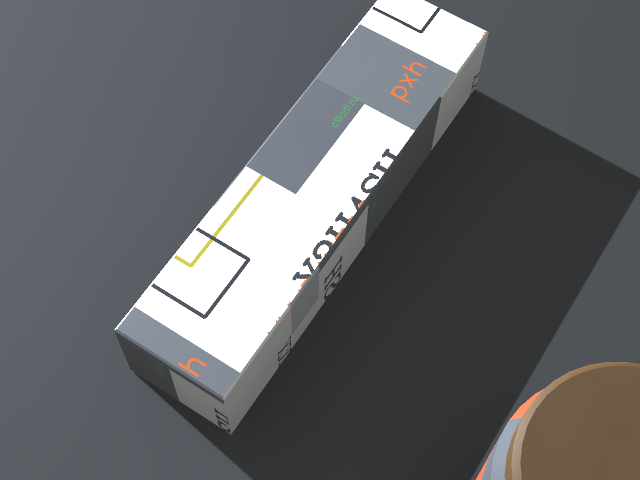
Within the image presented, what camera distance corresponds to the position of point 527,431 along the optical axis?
0.282 metres

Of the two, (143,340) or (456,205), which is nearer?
(143,340)

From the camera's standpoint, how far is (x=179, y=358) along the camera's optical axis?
0.358 meters

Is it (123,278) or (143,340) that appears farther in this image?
(123,278)

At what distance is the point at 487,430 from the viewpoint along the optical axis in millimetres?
389

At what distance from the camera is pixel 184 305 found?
367mm

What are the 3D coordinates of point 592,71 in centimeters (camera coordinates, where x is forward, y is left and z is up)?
(46.6, -12.2, 7.5)

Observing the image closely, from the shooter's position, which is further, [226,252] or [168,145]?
[168,145]

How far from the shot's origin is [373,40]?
1.385 ft

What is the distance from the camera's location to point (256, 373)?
373 millimetres

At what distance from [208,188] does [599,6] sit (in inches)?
7.95

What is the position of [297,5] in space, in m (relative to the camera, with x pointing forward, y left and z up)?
(0.482, 0.010, 0.108)

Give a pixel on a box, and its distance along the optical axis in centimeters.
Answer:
[301,210], 38.5 centimeters

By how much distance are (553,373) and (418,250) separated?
7.2 centimetres

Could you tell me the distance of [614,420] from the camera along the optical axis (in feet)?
0.930

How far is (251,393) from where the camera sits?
38.2 centimetres

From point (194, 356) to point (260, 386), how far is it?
40 millimetres

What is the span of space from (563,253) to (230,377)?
0.499ft
